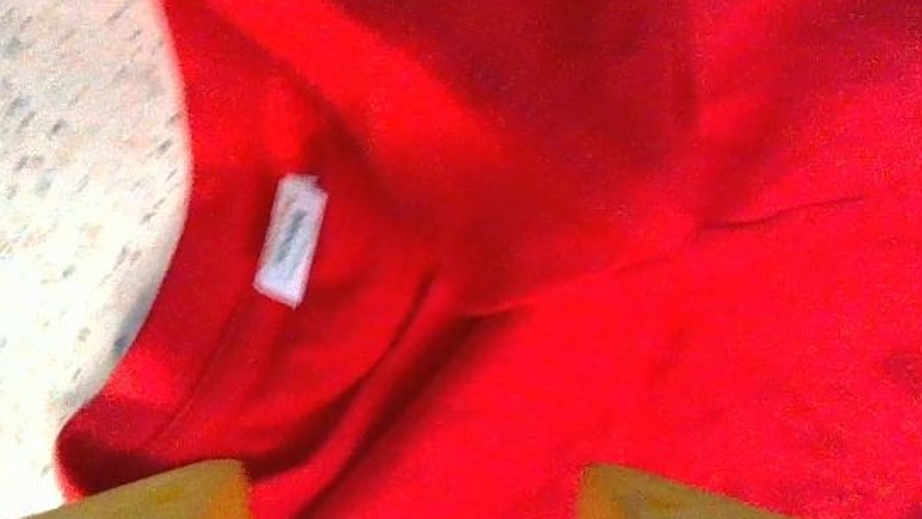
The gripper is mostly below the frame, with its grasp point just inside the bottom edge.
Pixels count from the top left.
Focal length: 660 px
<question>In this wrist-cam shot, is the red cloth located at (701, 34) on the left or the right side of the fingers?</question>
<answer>It's right for the red cloth located at (701, 34).</answer>
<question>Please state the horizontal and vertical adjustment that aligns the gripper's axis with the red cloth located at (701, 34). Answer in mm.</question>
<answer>Move 71 millimetres to the right and 48 millimetres up.</answer>
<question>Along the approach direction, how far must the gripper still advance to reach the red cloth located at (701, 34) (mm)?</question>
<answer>103 millimetres in the pointing direction.</answer>
